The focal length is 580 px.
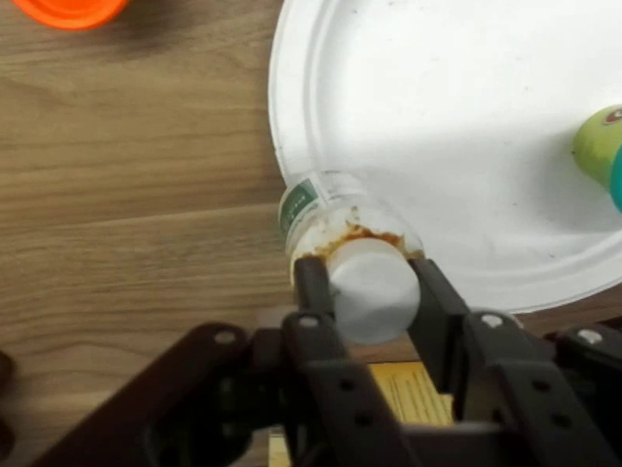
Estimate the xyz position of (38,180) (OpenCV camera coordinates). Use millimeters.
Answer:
(-138, -27, 281)

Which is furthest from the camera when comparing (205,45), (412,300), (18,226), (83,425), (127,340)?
(127,340)

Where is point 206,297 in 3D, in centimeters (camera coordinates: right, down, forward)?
(-5.7, 3.5, 31.0)

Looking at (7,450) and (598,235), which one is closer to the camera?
(598,235)

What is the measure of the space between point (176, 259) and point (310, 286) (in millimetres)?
167

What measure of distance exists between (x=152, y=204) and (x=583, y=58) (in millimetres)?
214

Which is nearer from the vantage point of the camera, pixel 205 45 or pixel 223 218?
pixel 205 45

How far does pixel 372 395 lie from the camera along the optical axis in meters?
0.097

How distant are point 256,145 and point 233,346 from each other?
0.176 metres

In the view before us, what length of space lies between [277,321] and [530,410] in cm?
22.9

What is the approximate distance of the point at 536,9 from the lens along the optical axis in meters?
0.259

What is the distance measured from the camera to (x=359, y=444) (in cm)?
8.4

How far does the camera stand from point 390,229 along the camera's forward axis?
0.178 meters

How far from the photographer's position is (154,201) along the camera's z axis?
0.943 ft

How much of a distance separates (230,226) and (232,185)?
0.073ft

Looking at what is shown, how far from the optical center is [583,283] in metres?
0.295

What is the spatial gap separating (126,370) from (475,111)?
234 millimetres

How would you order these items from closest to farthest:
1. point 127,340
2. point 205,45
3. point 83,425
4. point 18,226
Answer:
point 83,425 → point 205,45 → point 18,226 → point 127,340

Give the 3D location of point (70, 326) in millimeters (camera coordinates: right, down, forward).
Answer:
(-135, 52, 313)

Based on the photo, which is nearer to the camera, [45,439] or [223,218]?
[223,218]

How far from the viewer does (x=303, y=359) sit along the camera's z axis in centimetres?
11.0

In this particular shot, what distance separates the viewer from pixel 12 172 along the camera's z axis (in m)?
0.278

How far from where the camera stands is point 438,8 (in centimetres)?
25.7
